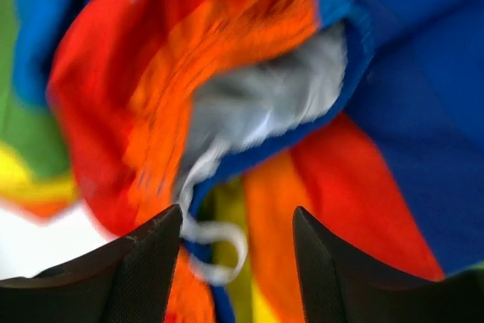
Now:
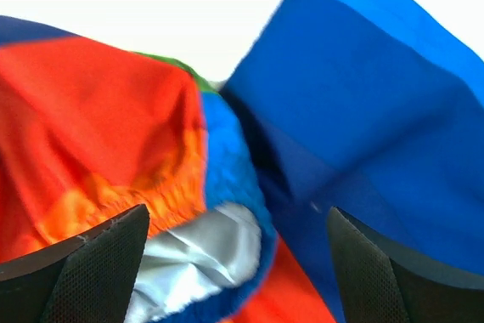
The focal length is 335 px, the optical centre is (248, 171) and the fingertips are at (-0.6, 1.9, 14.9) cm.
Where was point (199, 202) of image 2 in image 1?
[310, 27]
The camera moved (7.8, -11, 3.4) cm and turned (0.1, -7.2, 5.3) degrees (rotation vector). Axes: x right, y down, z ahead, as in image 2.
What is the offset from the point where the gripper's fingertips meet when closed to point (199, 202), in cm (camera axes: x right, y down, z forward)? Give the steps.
Same point in image 1: (310, 27)
Lens distortion: small
Without the rotation = (310, 27) rotated by (-0.1, 7.2, -5.3) degrees = (341, 16)
Parallax in y = 16 − 202 = -186 px
Pixels from centre = 16 − 171 = -155 px
Depth = (focal length × move down − pixels from centre × move ahead) / parallax = (335 × (-11) − (-155) × 3.4) / (-186) = (-3685 − (-527)) / (-186) = -3158 / (-186) = 17.0 cm
Right of the camera = (x − centre x) × depth / focal length = (199 − 248) × 17.0 / 335 = -2.5 cm
Down from the camera = (y − centre y) × depth / focal length = (202 − 171) × 17.0 / 335 = 1.6 cm
From the fingertips = (right, down, depth) − fingertips = (-2.5, 1.6, 17.0) − (-0.6, 1.9, 14.9) = (-1.9, -0.3, 2.1) cm
Would the fingertips close on that exact spot? no
